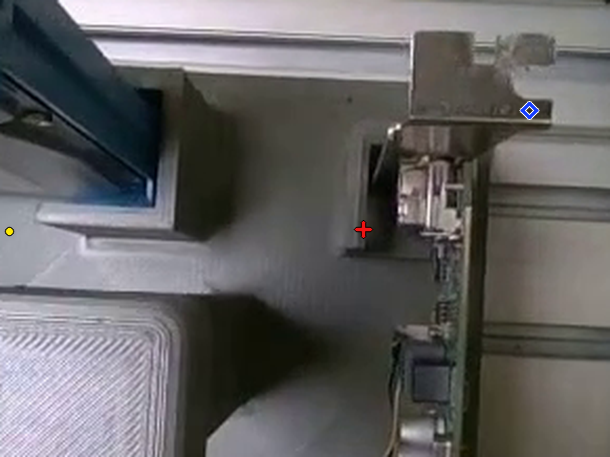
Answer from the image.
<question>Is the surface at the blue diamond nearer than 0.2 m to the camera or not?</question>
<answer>yes</answer>
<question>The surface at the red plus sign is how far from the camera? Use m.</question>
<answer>0.194 m</answer>
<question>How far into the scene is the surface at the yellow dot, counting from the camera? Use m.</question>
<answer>0.234 m</answer>
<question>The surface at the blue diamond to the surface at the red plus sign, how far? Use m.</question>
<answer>0.089 m</answer>
